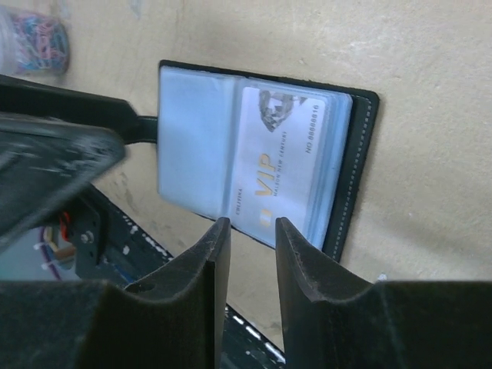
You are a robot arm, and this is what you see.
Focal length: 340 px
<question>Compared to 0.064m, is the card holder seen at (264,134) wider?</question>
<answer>Yes</answer>
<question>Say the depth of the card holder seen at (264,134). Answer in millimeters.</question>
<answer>About 191mm.</answer>
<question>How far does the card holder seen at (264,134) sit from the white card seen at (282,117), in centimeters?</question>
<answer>I'd say 1.6cm.</answer>
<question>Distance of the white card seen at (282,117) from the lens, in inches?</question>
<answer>Roughly 7.2in from the viewpoint.</answer>
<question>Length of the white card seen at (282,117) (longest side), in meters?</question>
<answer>Around 0.090m, longest side.</answer>
